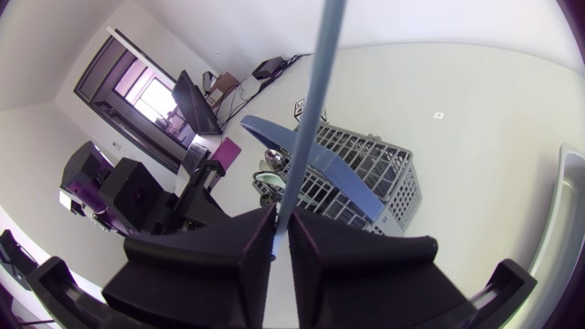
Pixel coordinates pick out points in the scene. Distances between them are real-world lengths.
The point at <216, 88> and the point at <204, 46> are fifty-one centimetres apart.
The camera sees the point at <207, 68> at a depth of two hundred forty centimetres.
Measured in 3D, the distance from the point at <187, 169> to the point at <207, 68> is one hundred eighty-three centimetres.
